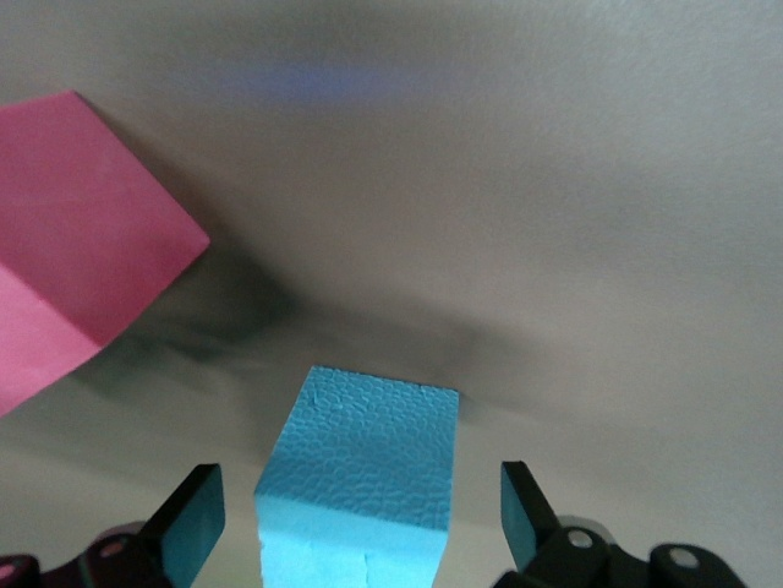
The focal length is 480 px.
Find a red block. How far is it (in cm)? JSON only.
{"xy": [74, 245], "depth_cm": 11.9}
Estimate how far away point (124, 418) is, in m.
0.22
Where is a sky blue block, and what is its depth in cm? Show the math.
Pixel: (361, 471)
Opposite edges: (262, 474), (451, 489)
Size in pixels = √((451 - 262)² + (489 - 474)²) = 190 px
Physical size ≈ 5.5 cm
Depth = focal length · physical size / size in pixels = 480 · 5.5 / 190 = 13.9 cm
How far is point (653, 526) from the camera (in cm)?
20.3
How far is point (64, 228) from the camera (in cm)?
11.9
